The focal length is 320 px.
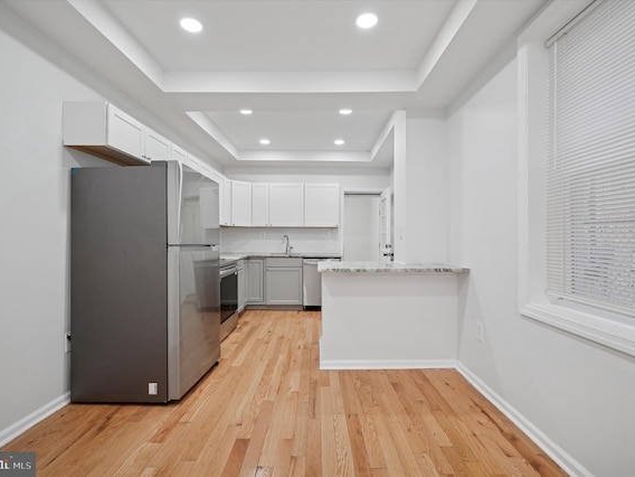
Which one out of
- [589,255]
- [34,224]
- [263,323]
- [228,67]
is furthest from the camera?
[263,323]

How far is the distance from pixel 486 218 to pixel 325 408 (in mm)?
1798

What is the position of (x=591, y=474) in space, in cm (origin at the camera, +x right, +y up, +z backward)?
(126, -108, -145)

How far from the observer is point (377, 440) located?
1.80 meters

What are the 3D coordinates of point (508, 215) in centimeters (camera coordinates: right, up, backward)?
(128, 15, -211)

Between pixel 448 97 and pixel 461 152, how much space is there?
1.90ft

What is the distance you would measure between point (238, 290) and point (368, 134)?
9.76 ft

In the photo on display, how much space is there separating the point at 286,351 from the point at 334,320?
0.80 m

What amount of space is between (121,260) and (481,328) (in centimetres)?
271

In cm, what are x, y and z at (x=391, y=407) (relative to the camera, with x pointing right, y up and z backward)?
(51, -115, -216)

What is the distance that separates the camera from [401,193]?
328 centimetres

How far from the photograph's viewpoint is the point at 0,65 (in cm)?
179

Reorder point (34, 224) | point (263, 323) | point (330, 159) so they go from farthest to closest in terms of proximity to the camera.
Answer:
1. point (330, 159)
2. point (263, 323)
3. point (34, 224)

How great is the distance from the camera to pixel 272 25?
2.23 meters

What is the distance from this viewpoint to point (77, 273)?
7.29 feet

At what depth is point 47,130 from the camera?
81.7 inches

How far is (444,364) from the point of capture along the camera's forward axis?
9.32 feet

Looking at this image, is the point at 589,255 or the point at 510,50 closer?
the point at 589,255

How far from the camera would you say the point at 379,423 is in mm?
1960

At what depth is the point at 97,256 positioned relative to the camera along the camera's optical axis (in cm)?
223

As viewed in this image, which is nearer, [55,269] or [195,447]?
[195,447]

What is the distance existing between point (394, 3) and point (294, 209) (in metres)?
3.82
